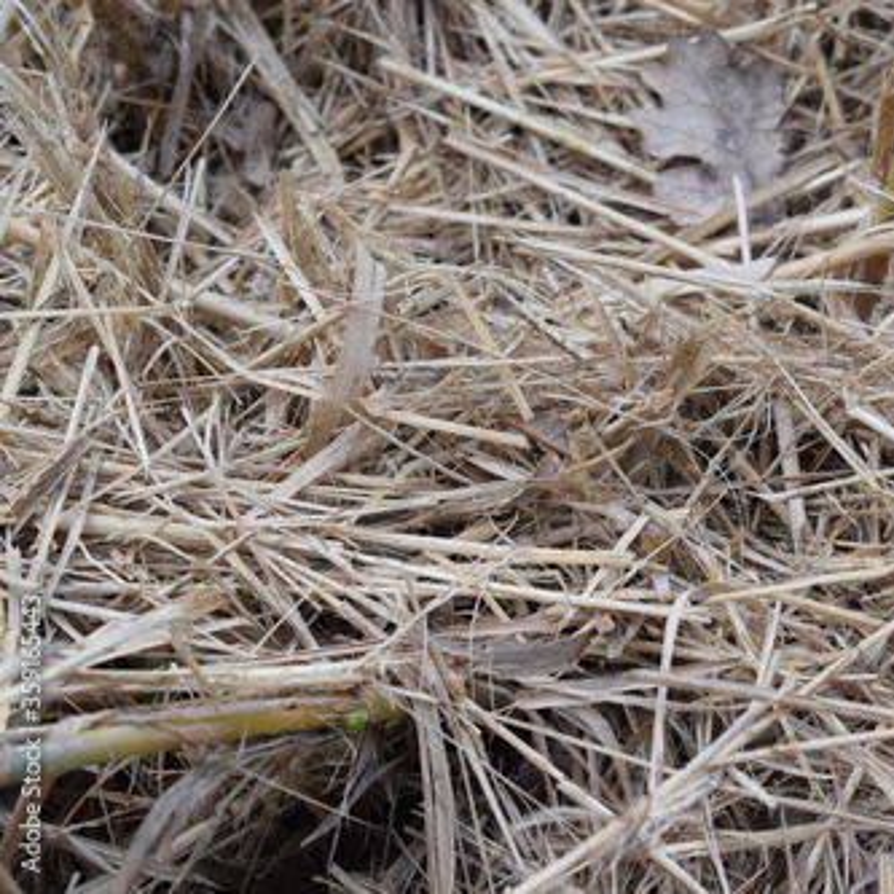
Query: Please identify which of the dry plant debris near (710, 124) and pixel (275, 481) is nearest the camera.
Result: pixel (275, 481)
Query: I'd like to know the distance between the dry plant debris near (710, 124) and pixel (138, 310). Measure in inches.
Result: ~6.6 inches
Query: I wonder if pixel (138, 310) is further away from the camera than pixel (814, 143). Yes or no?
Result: no
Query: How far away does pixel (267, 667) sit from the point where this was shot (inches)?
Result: ~15.4 inches
